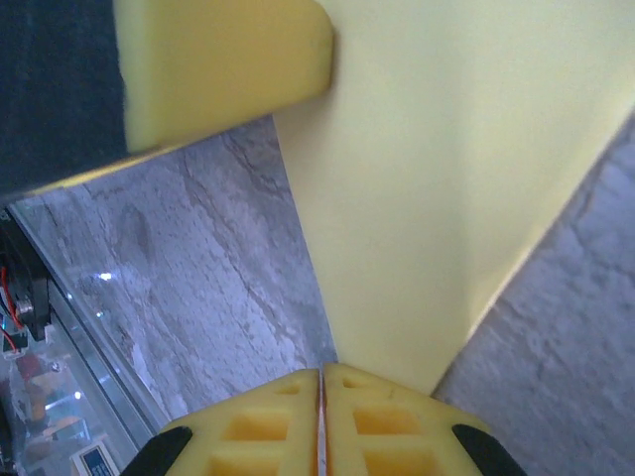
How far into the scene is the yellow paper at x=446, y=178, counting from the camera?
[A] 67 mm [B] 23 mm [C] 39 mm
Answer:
[A] 67 mm
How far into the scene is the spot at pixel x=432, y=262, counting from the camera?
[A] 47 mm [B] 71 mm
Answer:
[B] 71 mm
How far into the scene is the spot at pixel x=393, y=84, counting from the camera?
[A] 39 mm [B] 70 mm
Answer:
[B] 70 mm
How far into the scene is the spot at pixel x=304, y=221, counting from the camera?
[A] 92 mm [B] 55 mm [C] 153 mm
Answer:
[A] 92 mm
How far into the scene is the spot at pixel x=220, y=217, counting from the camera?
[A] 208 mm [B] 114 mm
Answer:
[B] 114 mm
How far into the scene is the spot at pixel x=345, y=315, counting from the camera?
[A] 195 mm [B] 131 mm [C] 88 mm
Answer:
[C] 88 mm
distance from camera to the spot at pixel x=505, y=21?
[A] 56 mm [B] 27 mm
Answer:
[A] 56 mm
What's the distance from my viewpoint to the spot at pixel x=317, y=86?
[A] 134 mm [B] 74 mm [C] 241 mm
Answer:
[B] 74 mm
